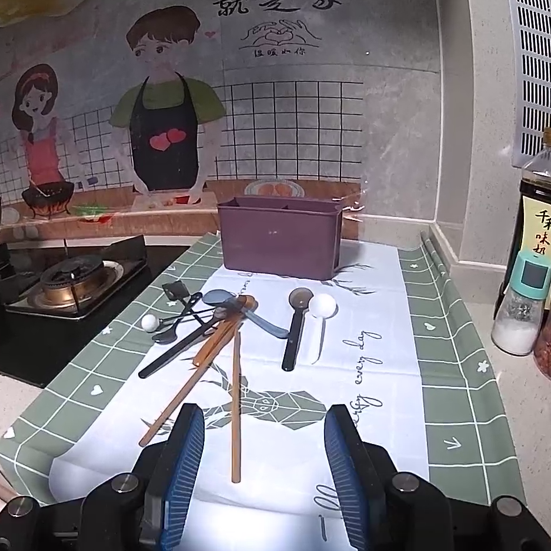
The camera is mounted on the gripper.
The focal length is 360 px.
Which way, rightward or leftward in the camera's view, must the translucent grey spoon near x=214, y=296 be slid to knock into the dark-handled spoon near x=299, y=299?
rightward

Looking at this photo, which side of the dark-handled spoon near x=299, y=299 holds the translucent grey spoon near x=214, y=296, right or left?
left

